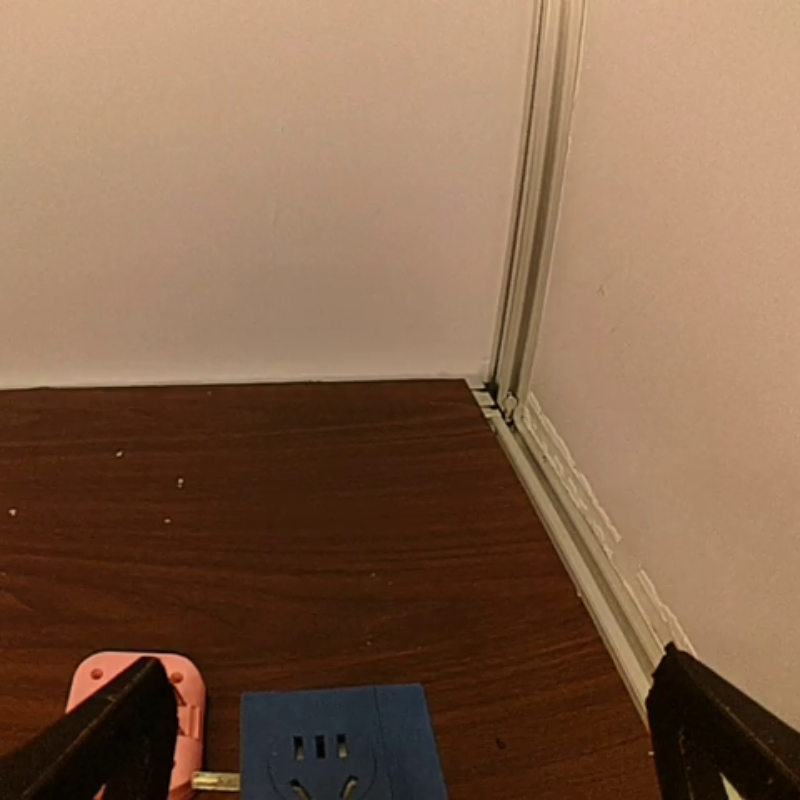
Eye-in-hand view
Q1. Please give the horizontal and the vertical move that line up the jaws with the dark blue adapter located at [339, 742]. Measure in metres. Reply in plain English.
A1. Shift it 0.021m left and 0.066m down.

Q2. From the fingertips, how far forward (along the gripper axis) is the dark blue adapter located at [339, 742]? Measure in metres. Reply in plain English.
A2. 0.030m along the approach axis.

